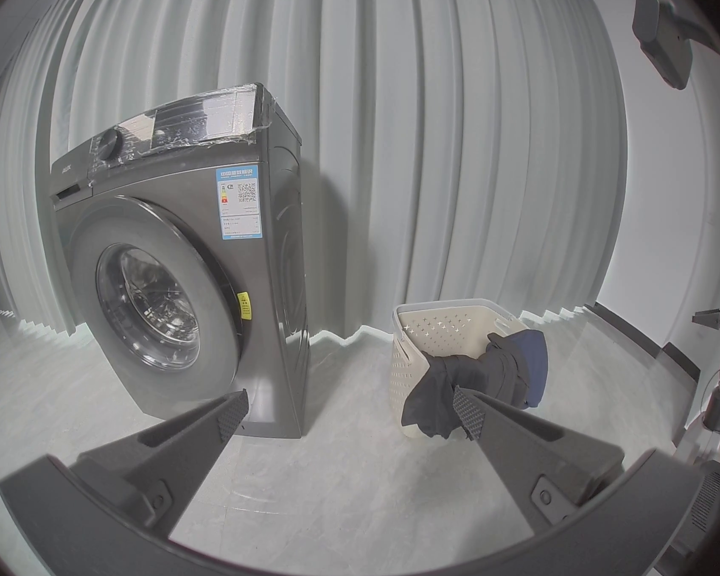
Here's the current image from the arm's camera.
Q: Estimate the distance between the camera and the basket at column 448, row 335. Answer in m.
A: Around 0.754 m.
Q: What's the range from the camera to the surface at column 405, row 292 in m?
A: Around 1.026 m.
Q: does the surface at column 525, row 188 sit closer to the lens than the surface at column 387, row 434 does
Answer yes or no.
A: No.
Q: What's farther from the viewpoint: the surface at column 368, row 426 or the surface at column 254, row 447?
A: The surface at column 368, row 426.
